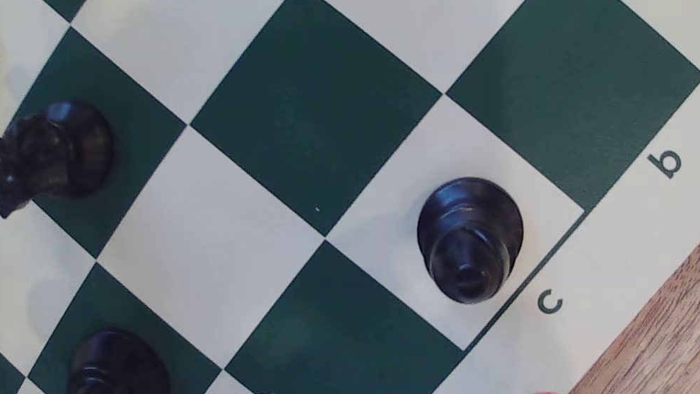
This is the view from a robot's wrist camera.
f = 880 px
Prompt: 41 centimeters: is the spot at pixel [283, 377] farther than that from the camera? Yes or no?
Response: no

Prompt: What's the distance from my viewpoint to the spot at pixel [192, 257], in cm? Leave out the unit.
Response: 18.1

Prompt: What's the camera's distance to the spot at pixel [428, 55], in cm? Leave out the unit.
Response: 16.8

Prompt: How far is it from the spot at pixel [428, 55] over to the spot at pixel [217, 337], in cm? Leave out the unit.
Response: 7.4

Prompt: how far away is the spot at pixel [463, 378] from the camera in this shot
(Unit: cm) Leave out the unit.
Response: 17.9

